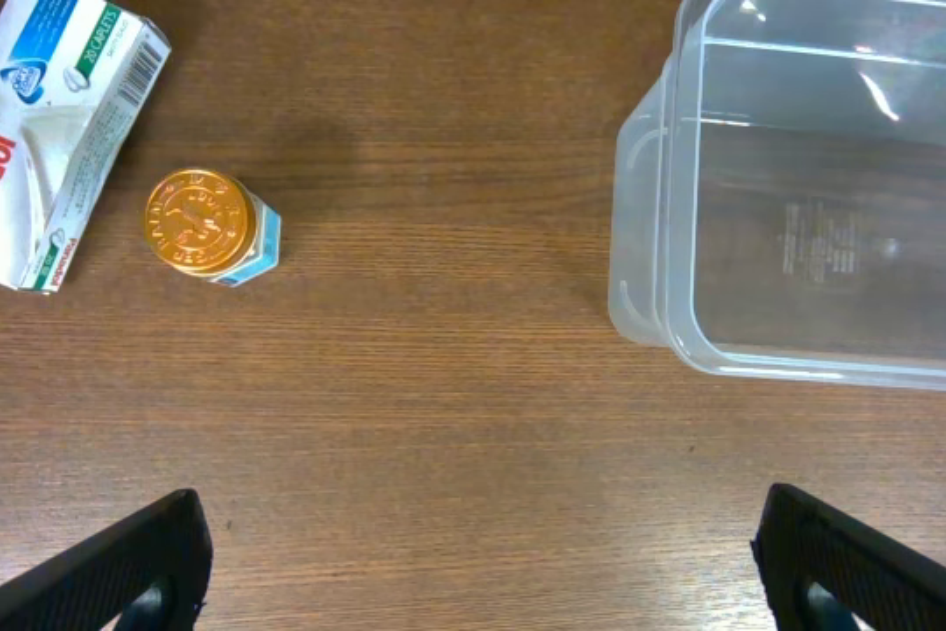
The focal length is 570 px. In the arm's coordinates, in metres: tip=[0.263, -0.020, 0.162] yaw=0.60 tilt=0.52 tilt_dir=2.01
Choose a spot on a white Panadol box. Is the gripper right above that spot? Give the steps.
White Panadol box: at (72, 55)
Where the gripper would land: (452, 408)
Error right in the picture ≈ -0.156 m
Error up in the picture ≈ 0.144 m
Picture right, in the arm's axes = (cos(yaw), sin(yaw)) = (cos(0.60), sin(0.60)) = (0.825, 0.565)
Picture up, in the arm's axes = (-sin(yaw), cos(yaw)) = (-0.565, 0.825)
Move = error right * picture right + error up * picture up = -0.156 * (0.825, 0.565) + 0.144 * (-0.565, 0.825) = (-0.210, 0.031) m
Goal = tip + move = (0.263, -0.020) + (-0.210, 0.031) = (0.053, 0.011) m
Length of the move = sqrt((-0.210)^2 + 0.031^2) = 0.212 m
Lined up (within 0.02 m)? 0.212 >= 0.02, so no
